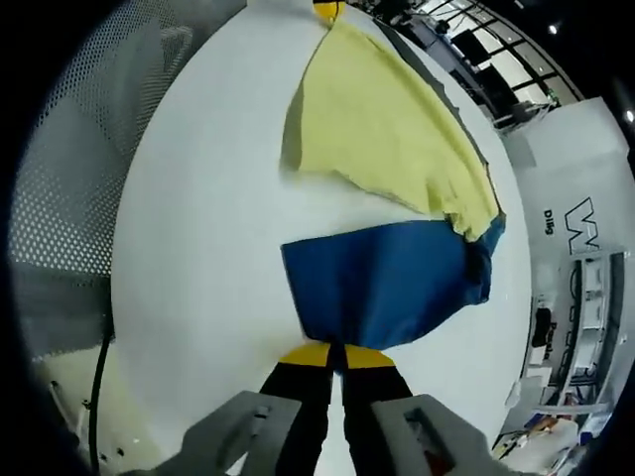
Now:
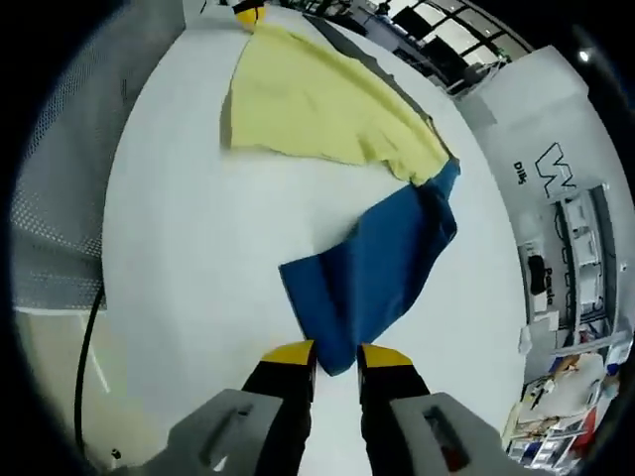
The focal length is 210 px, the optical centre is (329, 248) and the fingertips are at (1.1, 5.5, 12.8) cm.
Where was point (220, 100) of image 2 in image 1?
[286, 103]
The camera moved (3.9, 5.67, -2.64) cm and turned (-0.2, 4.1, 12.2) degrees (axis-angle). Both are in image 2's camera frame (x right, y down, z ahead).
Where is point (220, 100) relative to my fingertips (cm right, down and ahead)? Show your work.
Match in image 1: (286, 103)
Lens distortion: too large to triangulate
Depth by eye ≈ 13.9 cm
Right of the camera ≈ -10.1 cm
Down from the camera ≈ -13.8 cm
Offset = (right, down, depth) - fingertips = (-10.1, -13.8, 13.9) - (1.1, 5.5, 12.8) = (-11.2, -19.3, 1.1) cm
Is that point where the fingertips would close? no
